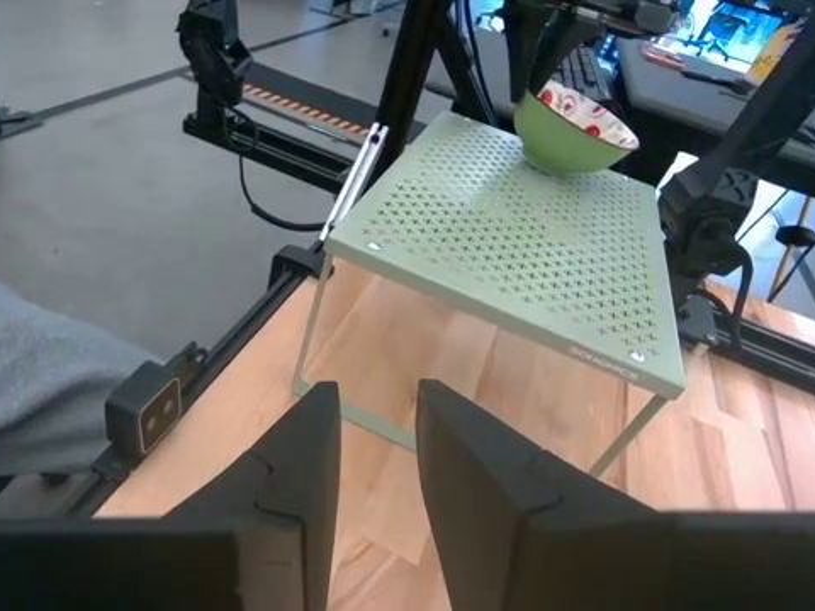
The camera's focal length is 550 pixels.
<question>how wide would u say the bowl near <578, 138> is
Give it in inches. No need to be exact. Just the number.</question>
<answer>4</answer>
